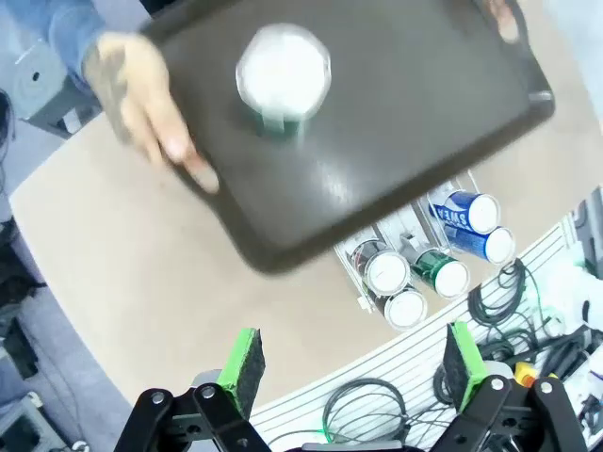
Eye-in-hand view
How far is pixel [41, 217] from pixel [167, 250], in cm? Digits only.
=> 26.5
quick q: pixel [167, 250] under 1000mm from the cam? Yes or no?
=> Yes
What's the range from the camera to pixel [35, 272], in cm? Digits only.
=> 137.1
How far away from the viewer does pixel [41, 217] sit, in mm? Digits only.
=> 502
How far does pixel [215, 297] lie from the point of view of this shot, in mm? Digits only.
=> 541
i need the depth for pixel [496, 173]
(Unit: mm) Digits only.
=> 538
